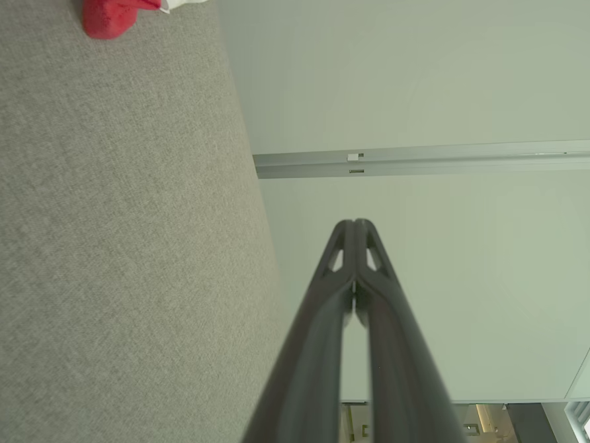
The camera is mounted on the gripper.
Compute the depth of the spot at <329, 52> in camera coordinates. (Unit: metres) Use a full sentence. In this image, the depth of the spot at <329, 52> is roughly 0.58 metres.
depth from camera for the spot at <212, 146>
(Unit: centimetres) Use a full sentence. In this image, the depth of the spot at <212, 146> is roughly 30 centimetres.
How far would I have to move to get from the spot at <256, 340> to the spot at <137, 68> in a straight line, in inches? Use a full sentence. The actual distance between the spot at <256, 340> and the spot at <137, 68> is close to 12 inches.
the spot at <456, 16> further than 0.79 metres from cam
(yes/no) No
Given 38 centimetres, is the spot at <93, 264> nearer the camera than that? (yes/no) Yes
